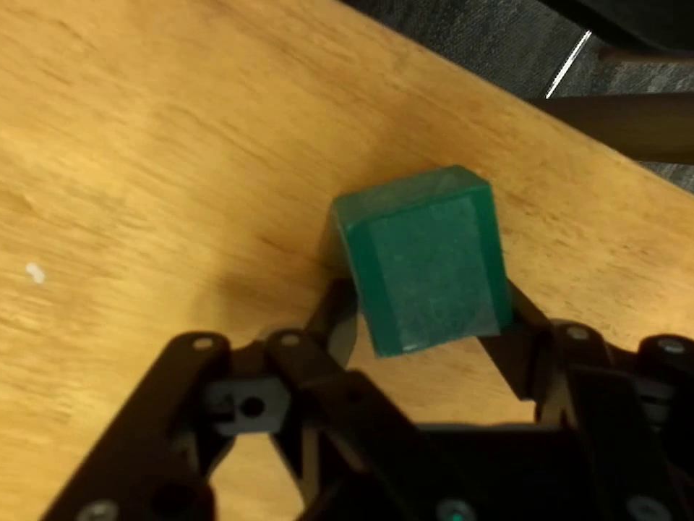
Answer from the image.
Given the point at (x=57, y=30) and the point at (x=613, y=71), return the one closer to the camera.
Options: the point at (x=613, y=71) | the point at (x=57, y=30)
the point at (x=57, y=30)
is the green block near (x=431, y=271) closer than 20 centimeters to the camera
Options: Yes | No
Yes
Give me the depth of the point at (x=465, y=429).
Options: 9.7 centimeters | 34.8 centimeters | 18.4 centimeters | 65.8 centimeters
9.7 centimeters
Looking at this photo, is the point at (x=27, y=450) or the point at (x=444, y=269) farther from where the picture was taken?
Options: the point at (x=444, y=269) | the point at (x=27, y=450)
the point at (x=27, y=450)
Looking at this photo, what's the depth of the point at (x=129, y=46)?
Options: 6.6 centimeters | 13.1 centimeters | 9.3 centimeters | 4.7 centimeters
13.1 centimeters
In three-dimensional space, how far apart are the green block near (x=431, y=271) and the point at (x=27, y=450)?
Options: 13.5 centimeters | 28.3 centimeters
13.5 centimeters
